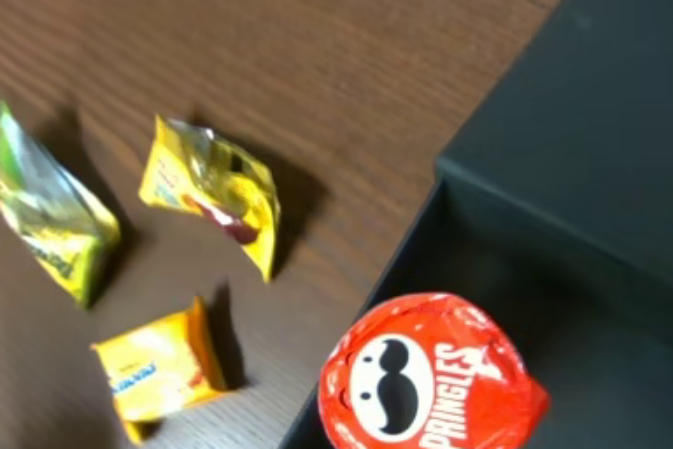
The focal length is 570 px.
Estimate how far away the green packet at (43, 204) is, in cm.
34.3
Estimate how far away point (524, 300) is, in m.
0.29
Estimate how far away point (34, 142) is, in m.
0.34
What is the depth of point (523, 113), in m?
0.24
